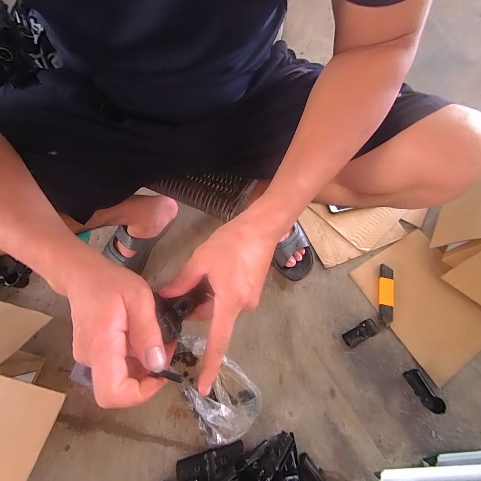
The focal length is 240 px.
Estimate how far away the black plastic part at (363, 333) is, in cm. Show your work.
Edge pixels: (345, 343), (376, 323)
Actual span: about 8.6 cm
Span in pixels = sqrt((376 - 345)^2 + (343 - 323)^2) = 37 px
Depth = focal length * actual span / span in pixels = 240 * 8.6 / 37 = 55.8 cm
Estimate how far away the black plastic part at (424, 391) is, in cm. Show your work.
Edge pixels: (407, 370), (442, 414)
Actual span: about 12.1 cm
Span in pixels = sqrt((442 - 407)^2 + (414 - 370)^2) = 56 px
Depth = focal length * actual span / span in pixels = 240 * 12.1 / 56 = 51.9 cm
